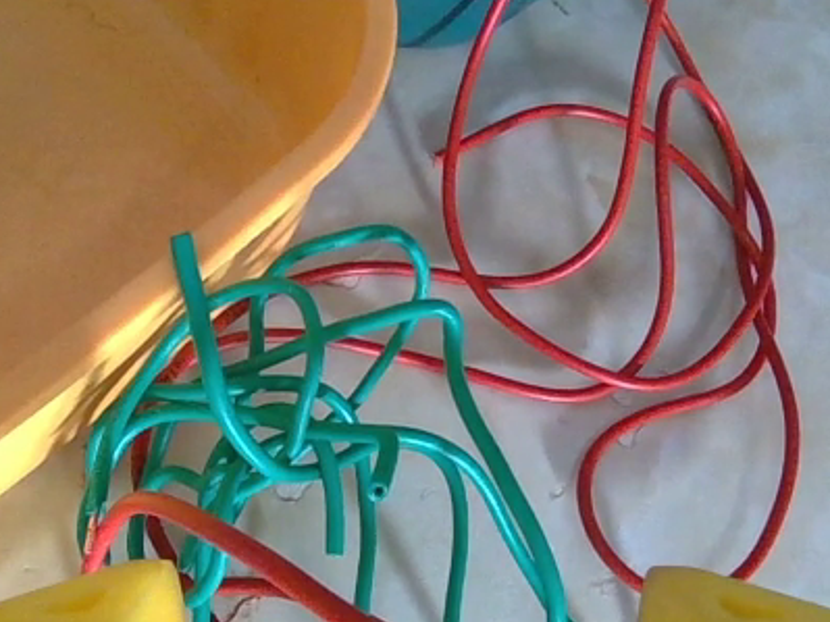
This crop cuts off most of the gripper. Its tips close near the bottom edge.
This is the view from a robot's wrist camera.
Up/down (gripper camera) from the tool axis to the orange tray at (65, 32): up
